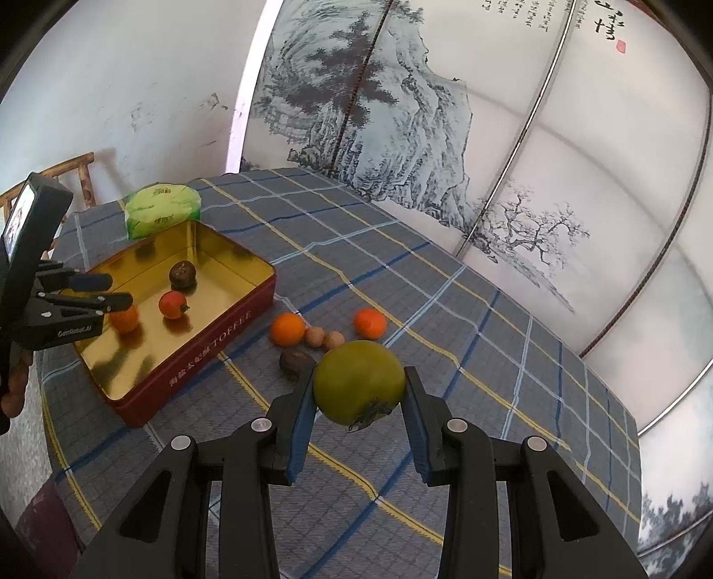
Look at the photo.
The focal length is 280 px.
Set the gripper width for the green fruit at (360,378): how wide is it (mm)? Roughly is fine.
=> approximately 37 millimetres
How far is the red fruit at (172,304) located from the green fruit at (360,378) (mm)? Roughly is fine.
=> approximately 253 millimetres
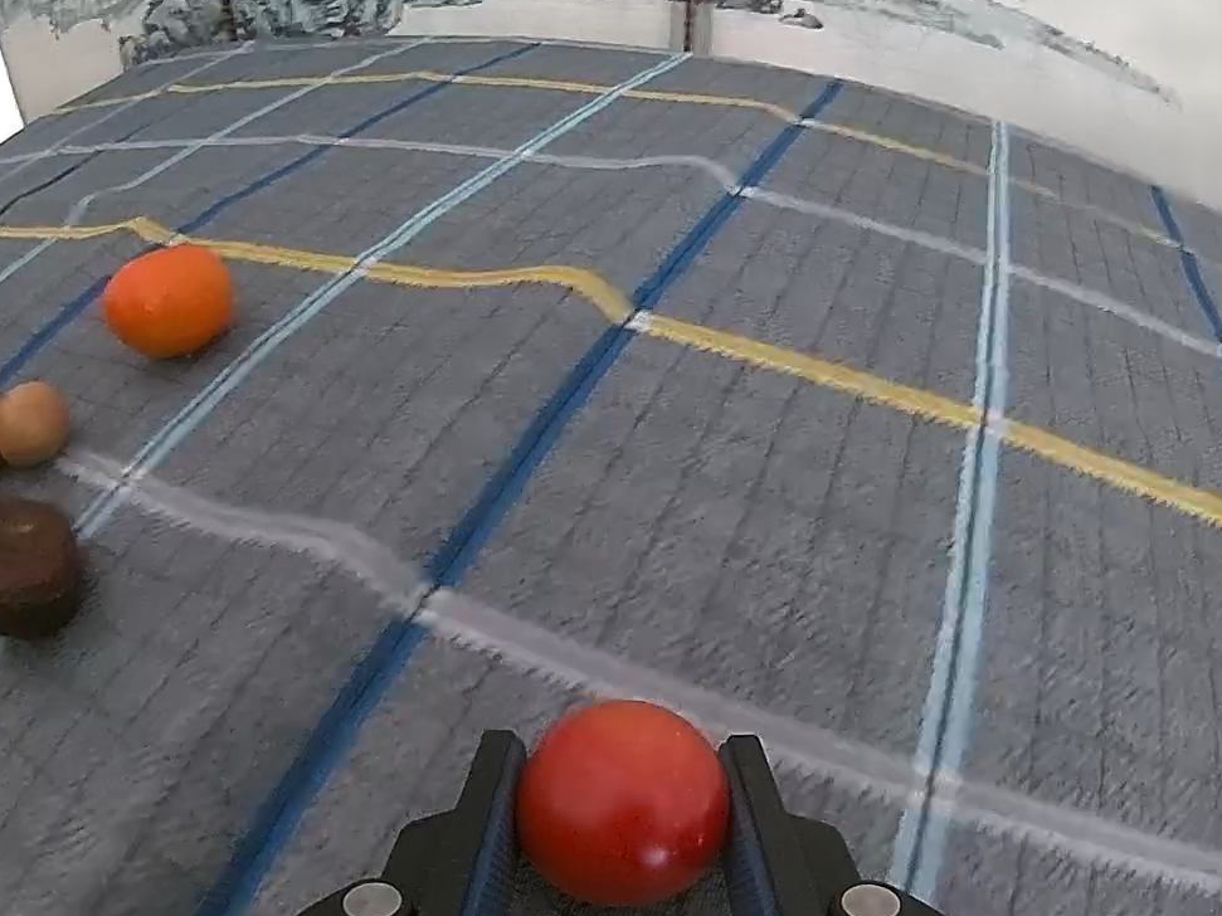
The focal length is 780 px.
Set the gripper width for the red ball: how wide is it (mm)? Roughly is fine.
=> approximately 30 millimetres
How far is the red ball at (623,805) located from the brown disc at (0,556) (mm)? Roughly is fine.
=> approximately 143 millimetres
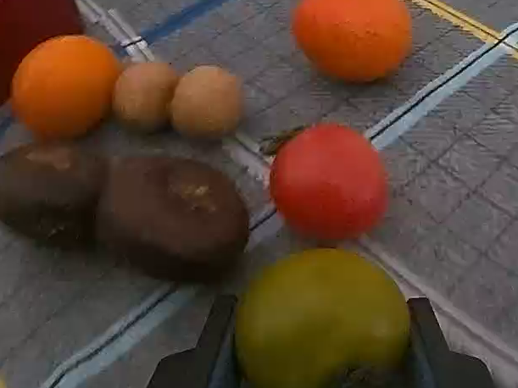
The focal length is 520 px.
Set the gripper width for the red fruit at (328,180): how wide is it (mm)? Roughly is fine.
=> approximately 29 millimetres
How far is the dark brown round fruit at (173,215) located from the red fruit at (328,180) (mm)? Roughly is fine.
=> approximately 39 millimetres
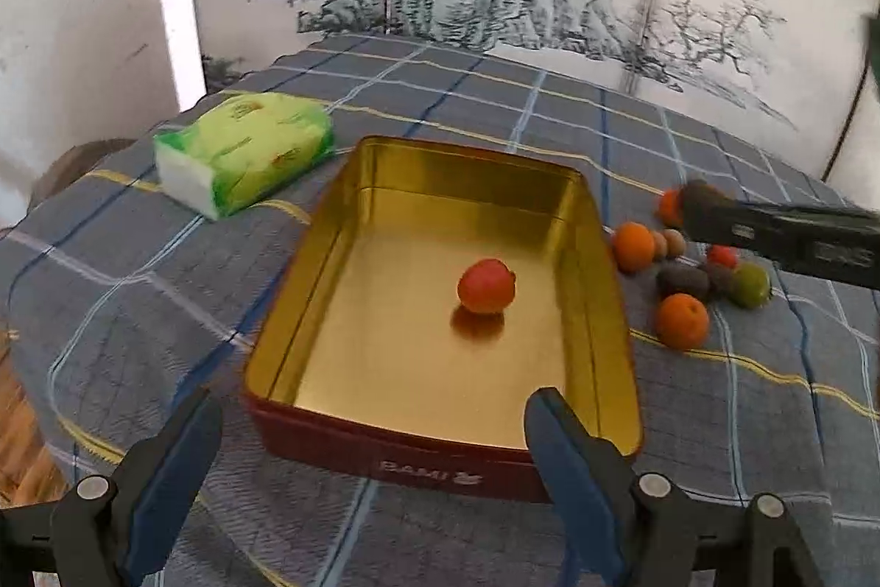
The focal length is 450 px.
Set the gripper width for the small red fruit at (485,285): how wide is it (mm)? Roughly is fine.
=> approximately 34 millimetres
How far is the small red fruit at (485,285) located from the green packet at (244,149) (mm)? Roughly is fine.
=> approximately 203 millimetres
